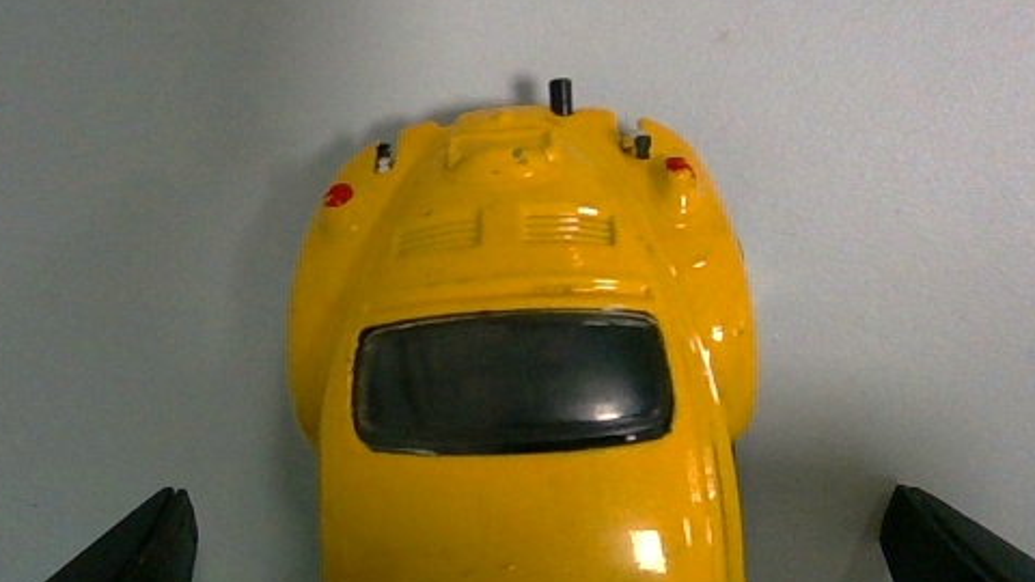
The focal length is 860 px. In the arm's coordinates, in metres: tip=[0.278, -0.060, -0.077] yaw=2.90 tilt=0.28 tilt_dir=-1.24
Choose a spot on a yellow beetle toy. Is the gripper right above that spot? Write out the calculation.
Yellow beetle toy: pixel (527, 520)
Where the gripper would land: (525, 495)
Offset right in the image ≈ 0.001 m
Offset up in the image ≈ 0.014 m (measured in the arm's xy plane; from this camera angle, the point appears below the landing spot)
Image right, in the arm's axes = (cos(yaw), sin(yaw)) = (cos(2.90), sin(2.90)) = (-0.971, 0.239)
Image up, in the arm's axes = (-sin(yaw), cos(yaw)) = (-0.239, -0.971)
Move = offset right × image right + offset up × image up = 0.001 × (-0.971, 0.239) + 0.014 × (-0.239, -0.971) = (-0.004, -0.013) m
Goal = tip + move = (0.278, -0.060) + (-0.004, -0.013) = (0.274, -0.073) m
Length of the move = √((-0.004)² + (-0.013)²) = 0.014 m
Lined up (within 0.02 m)? 0.014 < 0.02, so yes
